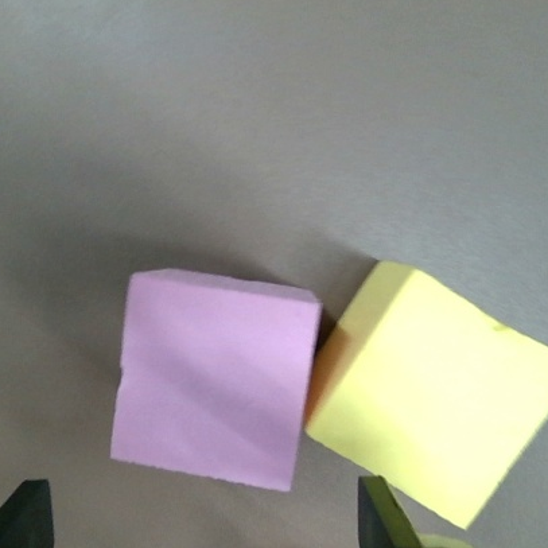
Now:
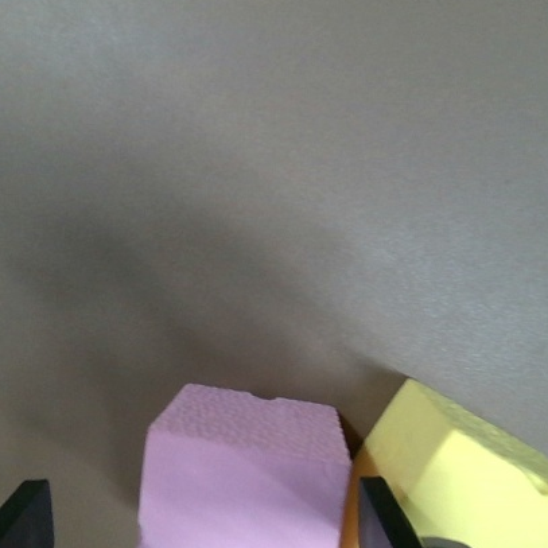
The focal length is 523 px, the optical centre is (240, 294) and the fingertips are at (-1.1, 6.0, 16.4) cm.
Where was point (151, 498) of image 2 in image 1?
[132, 333]
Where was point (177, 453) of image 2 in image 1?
[157, 294]
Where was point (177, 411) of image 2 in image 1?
[157, 272]
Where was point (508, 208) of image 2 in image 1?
[474, 101]
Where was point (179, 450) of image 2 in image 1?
[160, 291]
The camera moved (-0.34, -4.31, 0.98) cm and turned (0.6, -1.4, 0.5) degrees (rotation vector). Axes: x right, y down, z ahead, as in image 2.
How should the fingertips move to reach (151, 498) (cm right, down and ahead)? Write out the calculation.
Match in image 1: (132, 333)
Lens distortion: small
With the camera's turn undone = (132, 333) rotated by (-0.6, 1.4, -0.5) degrees = (146, 339)
Disparity in y = 339 - 498 = -159 px
Pixels from centre = 339 - 294 = 45 px
Depth = (focal length * move down - pixels from centre * move ahead) / disparity = (523 * (-4.31) - 45 * 0.98) / (-159) = (-2254.13 - 44.1) / (-159) = -2298.23 / (-159) = 14.5 cm
Right of the camera = (x - centre x) * depth / focal length = (151 - 240) * 14.5 / 523 = -2.5 cm
Down from the camera = (y - centre y) * depth / focal length = (498 - 294) * 14.5 / 523 = 5.7 cm
Offset = (right, down, depth) - fingertips = (-2.5, 5.7, 14.5) - (-1.1, 6.0, 16.4) = (-1.4, -0.3, -1.9) cm
Between the fingers? yes
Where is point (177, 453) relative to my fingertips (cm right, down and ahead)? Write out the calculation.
Match in image 1: (157, 294)
Lens distortion: small
With the camera's turn undone = (157, 294) rotated by (-0.6, 1.4, -0.5) degrees = (170, 300)
Disparity in y = 300 - 453 = -153 px
Pixels from centre = 300 - 294 = 6 px
Depth = (focal length * move down - pixels from centre * move ahead) / disparity = (523 * (-4.31) - 6 * 0.98) / (-153) = (-2254.13 - 5.88) / (-153) = -2260.01 / (-153) = 14.8 cm
Right of the camera = (x - centre x) * depth / focal length = (177 - 240) * 14.8 / 523 = -1.8 cm
Down from the camera = (y - centre y) * depth / focal length = (453 - 294) * 14.8 / 523 = 4.5 cm
Offset = (right, down, depth) - fingertips = (-1.8, 4.5, 14.8) - (-1.1, 6.0, 16.4) = (-0.7, -1.5, -1.6) cm
Between the fingers? maybe
